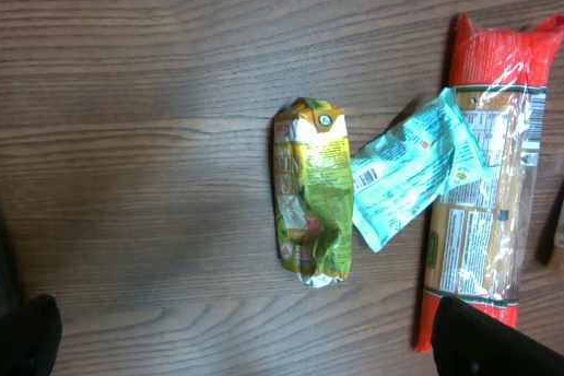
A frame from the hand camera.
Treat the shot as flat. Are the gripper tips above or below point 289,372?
above
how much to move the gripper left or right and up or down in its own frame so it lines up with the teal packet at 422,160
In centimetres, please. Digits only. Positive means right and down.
+15.1, +3.5
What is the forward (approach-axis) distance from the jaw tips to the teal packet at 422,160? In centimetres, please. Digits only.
20.5
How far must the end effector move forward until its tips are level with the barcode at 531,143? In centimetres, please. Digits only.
20.8
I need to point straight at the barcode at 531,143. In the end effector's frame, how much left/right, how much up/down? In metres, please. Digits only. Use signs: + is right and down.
+0.240, +0.021
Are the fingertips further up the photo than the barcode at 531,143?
no
